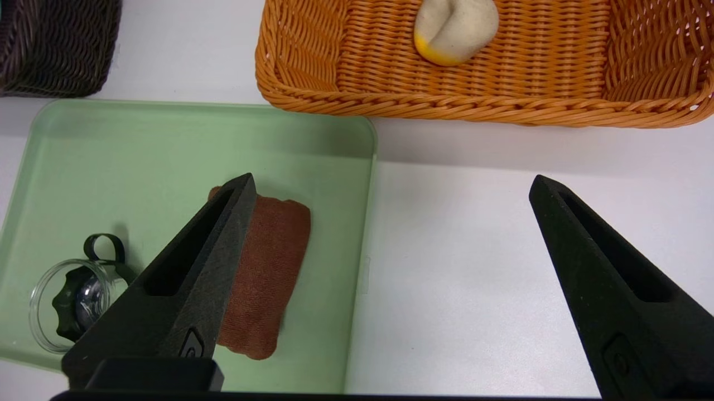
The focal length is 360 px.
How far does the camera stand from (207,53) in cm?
38.1

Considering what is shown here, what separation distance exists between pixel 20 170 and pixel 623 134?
58.5 centimetres

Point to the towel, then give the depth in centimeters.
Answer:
(268, 268), 26.4 centimeters

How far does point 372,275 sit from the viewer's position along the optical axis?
0.306m

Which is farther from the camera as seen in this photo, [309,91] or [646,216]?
[646,216]

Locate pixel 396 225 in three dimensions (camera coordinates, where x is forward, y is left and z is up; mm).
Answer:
(311, -31, -20)

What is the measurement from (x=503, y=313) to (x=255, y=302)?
7.42 inches

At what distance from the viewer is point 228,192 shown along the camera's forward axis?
105 millimetres

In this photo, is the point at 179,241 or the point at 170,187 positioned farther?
the point at 170,187

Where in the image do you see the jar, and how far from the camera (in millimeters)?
(72, 303), 324 millimeters

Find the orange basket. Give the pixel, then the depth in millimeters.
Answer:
(446,103), 225 millimeters

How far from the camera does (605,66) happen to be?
0.284 metres

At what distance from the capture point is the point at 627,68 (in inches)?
10.38

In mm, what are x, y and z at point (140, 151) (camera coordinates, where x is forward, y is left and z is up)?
(372, 227, 53)

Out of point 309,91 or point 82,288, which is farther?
point 82,288

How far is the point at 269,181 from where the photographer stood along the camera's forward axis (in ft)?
1.109

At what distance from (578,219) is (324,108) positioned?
0.598ft

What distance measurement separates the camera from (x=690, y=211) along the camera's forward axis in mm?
271

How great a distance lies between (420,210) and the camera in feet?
1.015

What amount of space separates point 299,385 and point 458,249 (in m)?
0.172
